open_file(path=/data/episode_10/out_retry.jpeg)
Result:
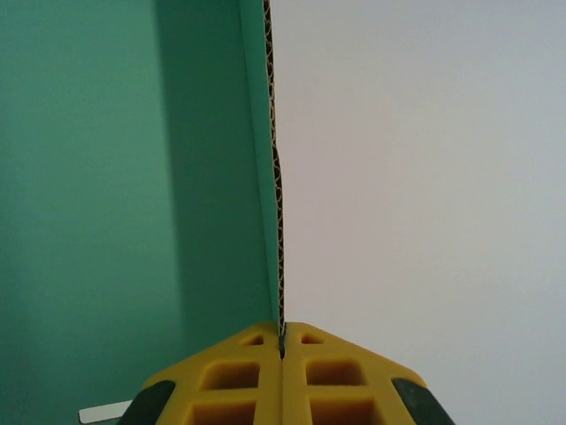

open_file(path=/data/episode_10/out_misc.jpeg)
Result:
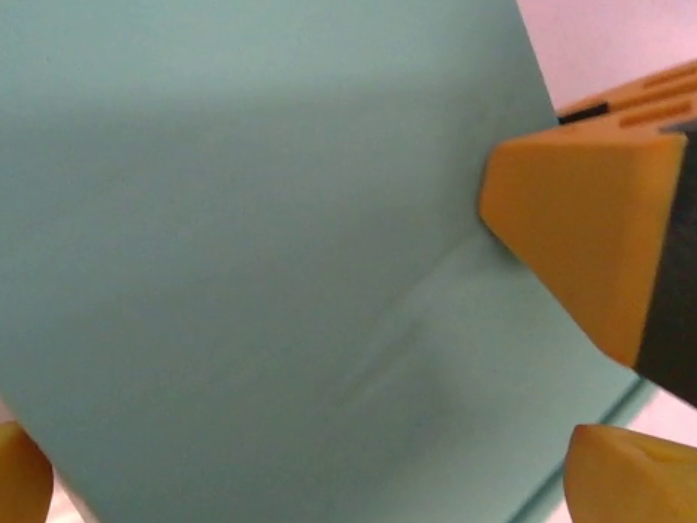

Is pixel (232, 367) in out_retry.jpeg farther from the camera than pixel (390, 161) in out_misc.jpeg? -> No
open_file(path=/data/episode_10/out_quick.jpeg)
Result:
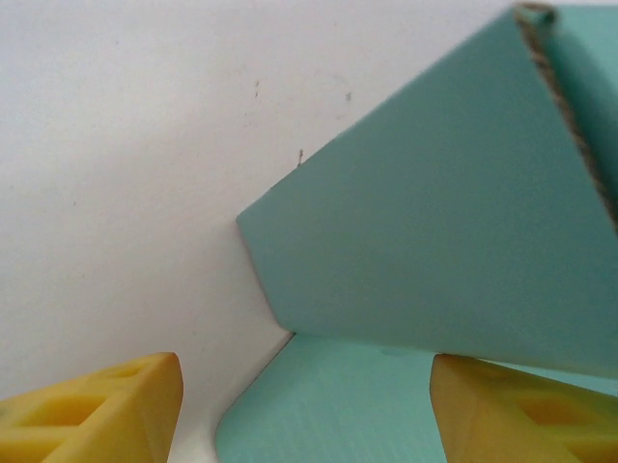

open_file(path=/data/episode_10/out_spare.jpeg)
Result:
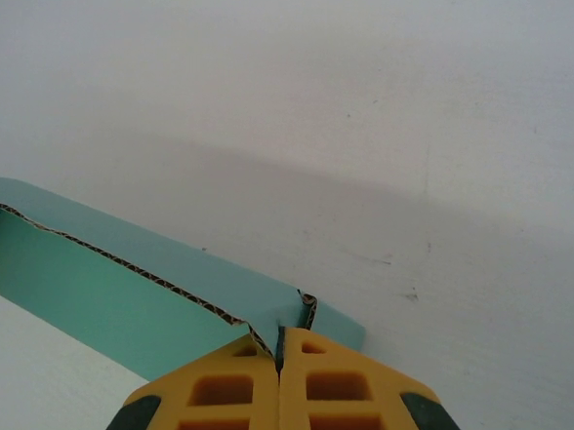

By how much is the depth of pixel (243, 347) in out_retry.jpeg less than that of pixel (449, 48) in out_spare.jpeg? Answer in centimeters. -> 16.7
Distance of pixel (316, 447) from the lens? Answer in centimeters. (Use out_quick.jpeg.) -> 11.9
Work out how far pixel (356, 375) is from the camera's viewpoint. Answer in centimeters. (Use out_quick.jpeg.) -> 12.9
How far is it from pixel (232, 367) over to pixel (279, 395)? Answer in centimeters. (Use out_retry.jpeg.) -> 1.6
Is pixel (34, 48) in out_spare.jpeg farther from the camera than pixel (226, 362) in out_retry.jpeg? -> Yes
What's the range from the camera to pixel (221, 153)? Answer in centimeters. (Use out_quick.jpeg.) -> 12.5
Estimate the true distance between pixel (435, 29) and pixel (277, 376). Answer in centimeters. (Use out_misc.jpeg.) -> 6.1
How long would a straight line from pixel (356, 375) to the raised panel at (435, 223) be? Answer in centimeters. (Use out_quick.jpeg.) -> 8.7
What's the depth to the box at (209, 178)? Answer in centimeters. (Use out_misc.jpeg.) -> 8.2
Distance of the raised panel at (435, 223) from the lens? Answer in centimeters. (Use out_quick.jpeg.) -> 5.8
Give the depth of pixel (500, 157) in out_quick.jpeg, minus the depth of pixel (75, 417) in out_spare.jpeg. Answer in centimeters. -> -17.7
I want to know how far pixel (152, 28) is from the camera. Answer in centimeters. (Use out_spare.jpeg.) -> 34.0
